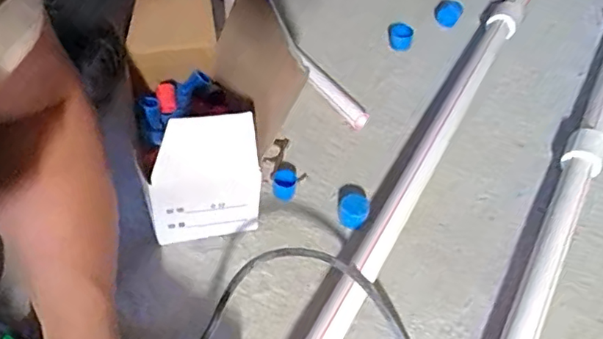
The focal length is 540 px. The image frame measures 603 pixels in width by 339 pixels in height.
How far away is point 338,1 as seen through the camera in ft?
4.169

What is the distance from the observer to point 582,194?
1.794ft

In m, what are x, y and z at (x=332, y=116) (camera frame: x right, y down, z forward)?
(0.034, -0.059, 0.618)

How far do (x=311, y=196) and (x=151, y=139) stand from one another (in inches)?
6.71

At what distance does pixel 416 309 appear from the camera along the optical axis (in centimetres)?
46.3

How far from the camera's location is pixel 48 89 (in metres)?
0.350

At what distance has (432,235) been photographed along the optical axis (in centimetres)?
52.3

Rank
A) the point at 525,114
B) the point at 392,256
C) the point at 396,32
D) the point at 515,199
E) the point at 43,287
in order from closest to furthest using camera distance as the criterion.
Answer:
1. the point at 43,287
2. the point at 392,256
3. the point at 515,199
4. the point at 525,114
5. the point at 396,32

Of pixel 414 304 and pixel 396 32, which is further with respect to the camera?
pixel 396 32

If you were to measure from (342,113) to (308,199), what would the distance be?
0.402ft

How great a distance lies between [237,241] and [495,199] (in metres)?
0.263

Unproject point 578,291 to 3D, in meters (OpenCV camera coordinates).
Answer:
(0.238, 0.106, 0.477)

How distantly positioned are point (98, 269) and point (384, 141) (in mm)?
351

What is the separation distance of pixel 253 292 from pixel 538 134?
0.370 metres

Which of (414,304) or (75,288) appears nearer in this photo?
(75,288)

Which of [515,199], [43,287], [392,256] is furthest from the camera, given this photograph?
[515,199]

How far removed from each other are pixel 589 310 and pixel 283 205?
0.925ft

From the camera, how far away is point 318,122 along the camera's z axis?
61.4cm

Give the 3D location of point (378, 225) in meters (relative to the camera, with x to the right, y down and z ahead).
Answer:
(0.073, 0.054, 0.516)

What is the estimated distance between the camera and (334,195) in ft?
1.792

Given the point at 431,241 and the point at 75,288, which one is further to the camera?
the point at 431,241

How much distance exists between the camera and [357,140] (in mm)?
601

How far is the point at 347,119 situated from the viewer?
2.011 ft
